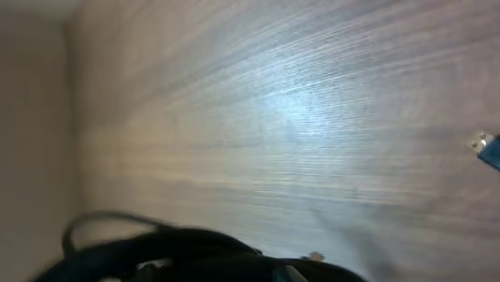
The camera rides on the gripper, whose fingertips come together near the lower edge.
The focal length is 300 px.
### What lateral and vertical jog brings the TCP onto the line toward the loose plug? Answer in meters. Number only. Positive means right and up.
[0.175, 0.001]

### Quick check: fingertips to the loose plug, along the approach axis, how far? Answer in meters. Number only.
0.107

